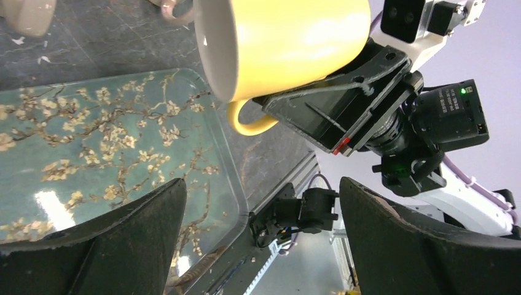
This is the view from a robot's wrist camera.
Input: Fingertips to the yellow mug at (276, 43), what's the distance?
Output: 7.6 cm.
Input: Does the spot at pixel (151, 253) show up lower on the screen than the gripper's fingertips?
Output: Yes.
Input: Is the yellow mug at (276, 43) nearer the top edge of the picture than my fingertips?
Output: Yes.
